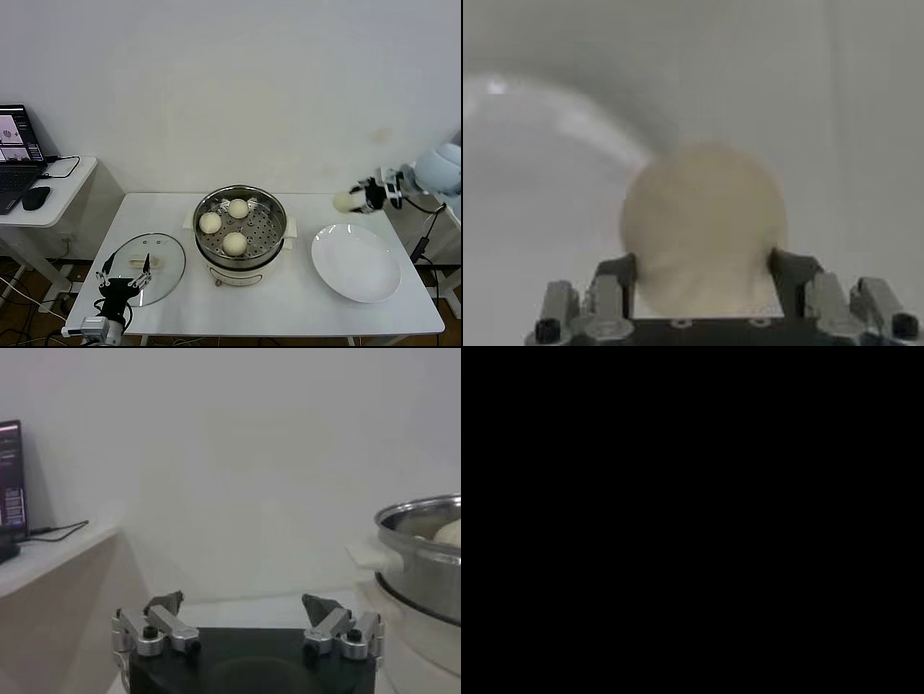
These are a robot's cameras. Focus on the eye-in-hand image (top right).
Q1. How far away from the viewer does pixel <763, 59> sit?
A1. From where the picture was taken, pixel <763, 59> is about 52.2 cm away.

Q2. What is the distance between the camera and pixel <908, 254>?
A2. The camera is separated from pixel <908, 254> by 58.4 cm.

Q3. If I'm looking through this camera, how far away is pixel <611, 218>?
A3. In camera coordinates, pixel <611, 218> has a depth of 43.9 cm.

Q4. Work out whether pixel <912, 257> or pixel <517, 216> is the more distant one.
A4. Of pixel <912, 257> and pixel <517, 216>, the one with the larger depth is pixel <912, 257>.

Q5. Estimate the distance from the camera to pixel <509, 230>.
A5. Pixel <509, 230> lies at roughly 40.3 cm from the camera.

Q6. What's the depth of pixel <842, 88> in this frame?
A6. The depth at pixel <842, 88> is 56.3 cm.

Q7. how far away is pixel <908, 254> from pixel <509, 230>
A7. The vector from pixel <509, 230> to pixel <908, 254> has a length of 40.7 cm.

